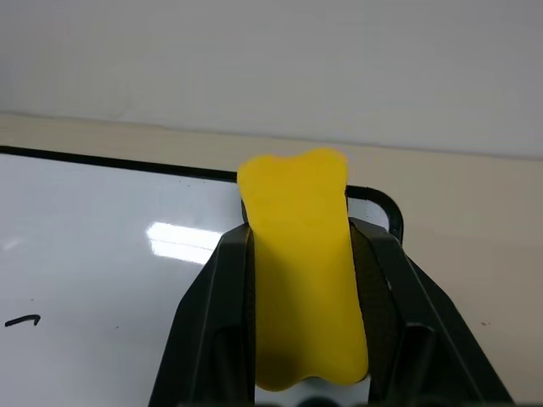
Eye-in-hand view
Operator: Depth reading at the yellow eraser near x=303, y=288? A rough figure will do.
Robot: I'd estimate 9 centimetres.
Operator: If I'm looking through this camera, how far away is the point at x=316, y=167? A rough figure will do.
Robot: The camera is 11 centimetres from the point at x=316, y=167.
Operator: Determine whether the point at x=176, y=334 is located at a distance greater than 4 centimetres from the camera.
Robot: Yes
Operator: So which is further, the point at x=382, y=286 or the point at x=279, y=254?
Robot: The point at x=279, y=254 lies farther out.
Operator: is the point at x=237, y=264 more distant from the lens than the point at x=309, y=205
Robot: No
